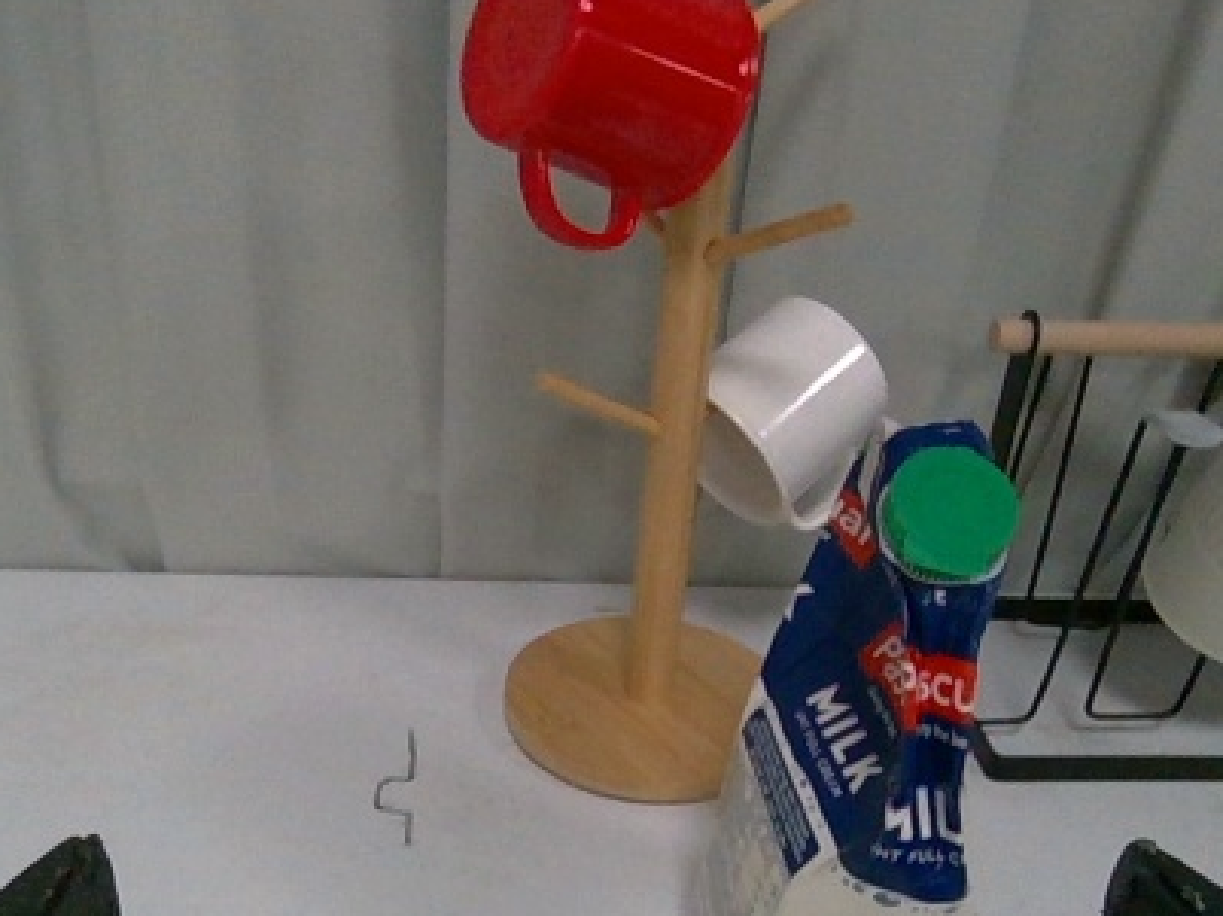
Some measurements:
What's the grasp width for the round green cap?
3.0 cm.
Checking: how far is the round green cap from my camera right now?
28.2 cm.
